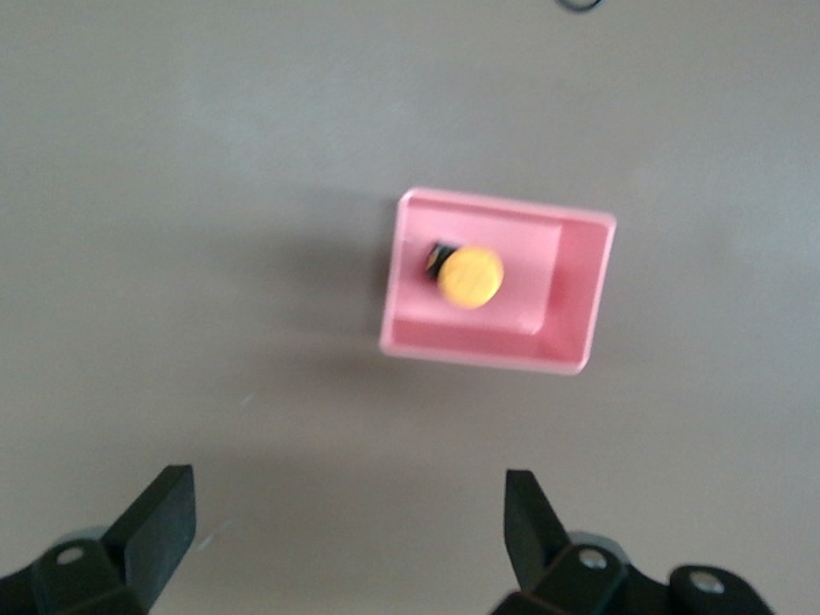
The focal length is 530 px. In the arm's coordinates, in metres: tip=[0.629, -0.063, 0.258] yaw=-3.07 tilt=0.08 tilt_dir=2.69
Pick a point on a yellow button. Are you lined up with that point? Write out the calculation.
Yellow button: pixel (472, 273)
Where the gripper would land: (350, 314)
Error right in the picture ≈ 0.078 m
Error up in the picture ≈ 0.043 m
Picture right, in the arm's axes = (cos(yaw), sin(yaw)) = (cos(-3.07), sin(-3.07)) = (-0.997, -0.072)
Picture up, in the arm's axes = (-sin(yaw), cos(yaw)) = (0.072, -0.997)
Move = error right × picture right + error up × picture up = 0.078 × (-0.997, -0.072) + 0.043 × (0.072, -0.997) = (-0.075, -0.048) m
Target = tip + move = (0.629, -0.063) + (-0.075, -0.048) = (0.554, -0.111) m
Length of the move = √((-0.075)² + (-0.048)²) = 0.089 m
Lined up (within 0.02 m)? 0.089 ≥ 0.02, so no
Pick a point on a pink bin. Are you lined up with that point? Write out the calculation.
Pink bin: pixel (536, 325)
Where the gripper would land: (350, 314)
Error right in the picture ≈ 0.152 m
Error up in the picture ≈ -0.012 m
Picture right, in the arm's axes = (cos(yaw), sin(yaw)) = (cos(-3.07), sin(-3.07)) = (-0.997, -0.072)
Picture up, in the arm's axes = (-sin(yaw), cos(yaw)) = (0.072, -0.997)
Move = error right × picture right + error up × picture up = 0.152 × (-0.997, -0.072) + (-0.012) × (0.072, -0.997) = (-0.152, 0.001) m
Target = tip + move = (0.629, -0.063) + (-0.152, 0.001) = (0.477, -0.062) m
Length of the move = √((-0.152)² + 0.001²) = 0.152 m
Lined up (within 0.02 m)? 0.152 ≥ 0.02, so no
